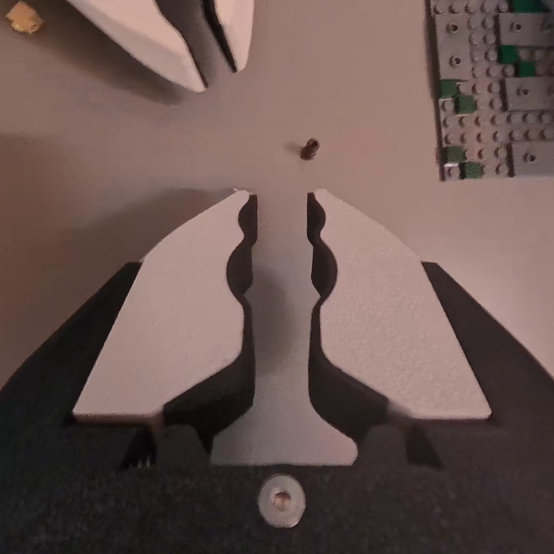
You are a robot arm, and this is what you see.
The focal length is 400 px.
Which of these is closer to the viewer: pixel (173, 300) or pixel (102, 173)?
pixel (173, 300)
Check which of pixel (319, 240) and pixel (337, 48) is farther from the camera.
pixel (337, 48)
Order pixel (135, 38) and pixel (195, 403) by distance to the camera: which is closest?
pixel (195, 403)
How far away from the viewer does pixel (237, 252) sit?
approximately 9.8 cm
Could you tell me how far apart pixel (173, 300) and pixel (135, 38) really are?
approximately 9.8 cm
